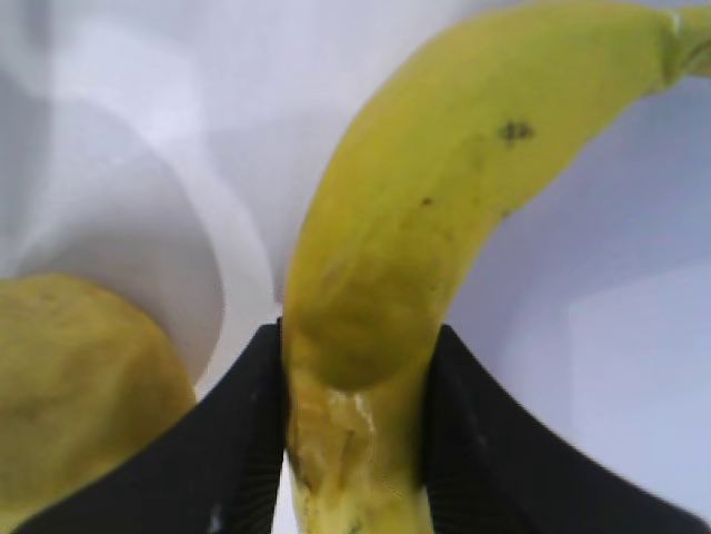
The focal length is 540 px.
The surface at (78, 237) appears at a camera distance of 13.9 centimetres.
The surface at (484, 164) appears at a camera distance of 9.3 centimetres.
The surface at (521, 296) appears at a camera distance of 13.9 centimetres.
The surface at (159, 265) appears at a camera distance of 14.1 centimetres.
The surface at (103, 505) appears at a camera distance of 6.0 centimetres.
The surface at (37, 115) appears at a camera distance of 12.7 centimetres.
